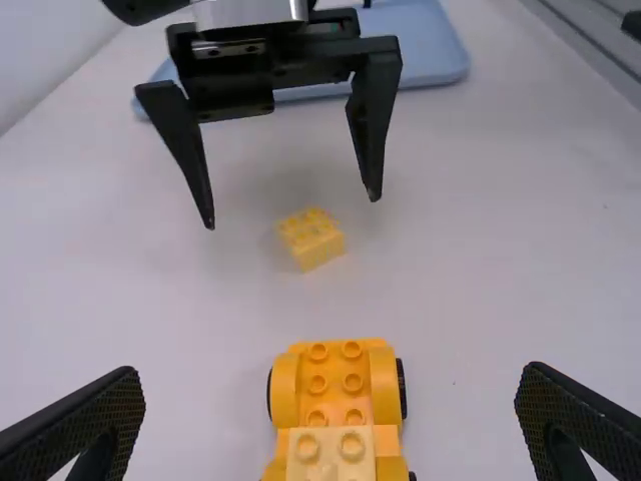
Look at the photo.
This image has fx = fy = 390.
I need to line up with the small yellow plastic block at column 312, row 237. How far sideways?
Answer:
1.1 centimeters left
How far does the hand have to reach forward to get level with the small yellow plastic block at column 312, row 237?
1. 15.4 centimeters
2. 29.8 centimeters
3. 7.9 centimeters
4. 4.1 centimeters
Answer:
1. 15.4 centimeters
What is the blue tray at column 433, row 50's position relative to the fingertips, in the tool frame?
1. 11.8 centimeters left; 7.6 centimeters up; 42.7 centimeters forward
2. 11.8 centimeters right; 7.6 centimeters up; 42.7 centimeters forward
3. 11.8 centimeters right; 7.6 centimeters down; 42.7 centimeters forward
4. 11.8 centimeters left; 7.6 centimeters down; 42.7 centimeters forward
Answer:
2. 11.8 centimeters right; 7.6 centimeters up; 42.7 centimeters forward
